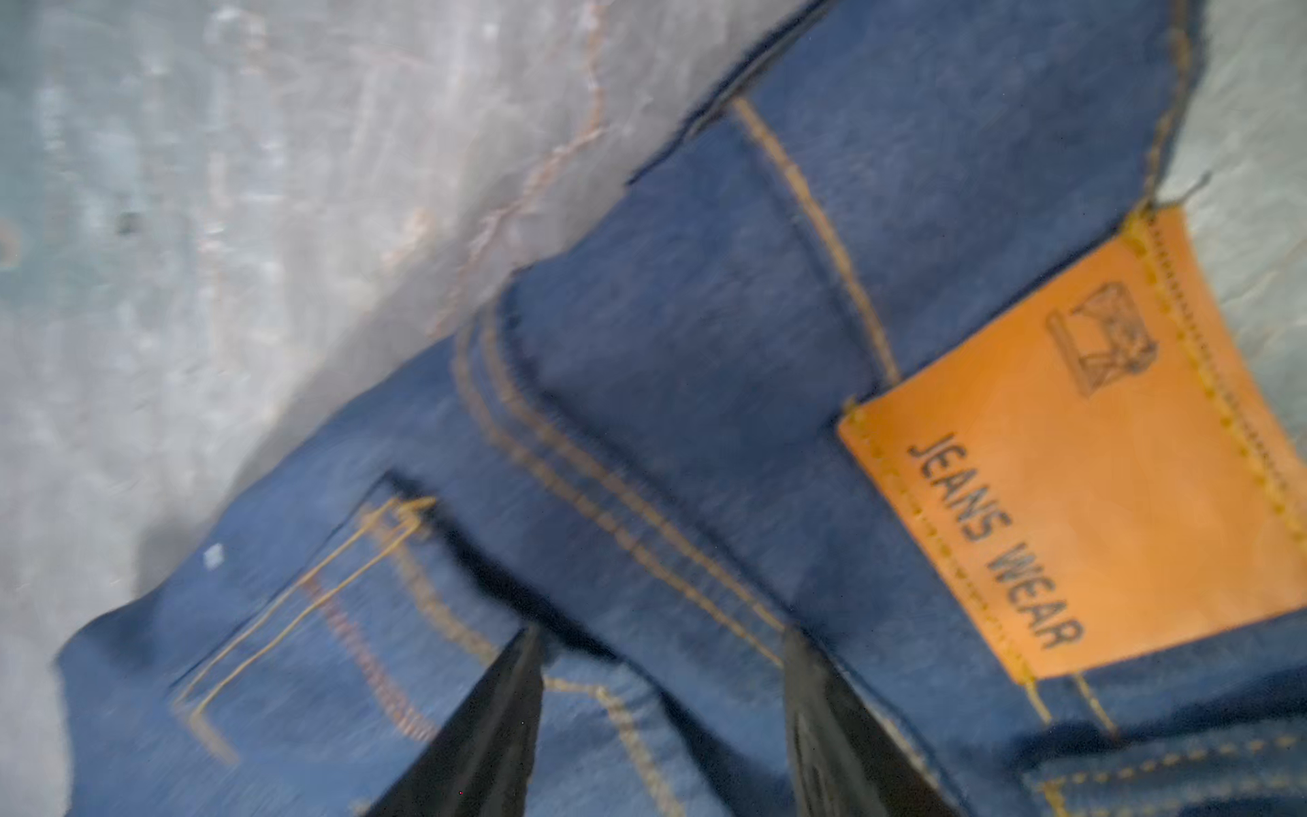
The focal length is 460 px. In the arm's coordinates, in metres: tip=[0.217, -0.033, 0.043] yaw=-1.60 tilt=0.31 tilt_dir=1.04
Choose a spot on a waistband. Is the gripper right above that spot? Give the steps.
Waistband: pixel (920, 212)
Going straight down, the gripper lands at: (669, 603)
Gap right in the image ≈ 0.041 m
Gap up in the image ≈ 0.080 m
Image right, in the arm's axes = (cos(yaw), sin(yaw)) = (cos(-1.60), sin(-1.60)) = (-0.029, -1.000)
Image up, in the arm's axes = (-sin(yaw), cos(yaw)) = (1.000, -0.029)
Move = gap right · image right + gap up · image up = 0.041 · (-0.029, -1.000) + 0.080 · (1.000, -0.029) = (0.079, -0.043) m
New position = tip + move = (0.217, -0.033) + (0.079, -0.043) = (0.296, -0.076) m
Distance to move = √(0.079² + (-0.043)²) = 0.090 m
Lined up (within 0.02 m)? 0.090 ≥ 0.02, so no
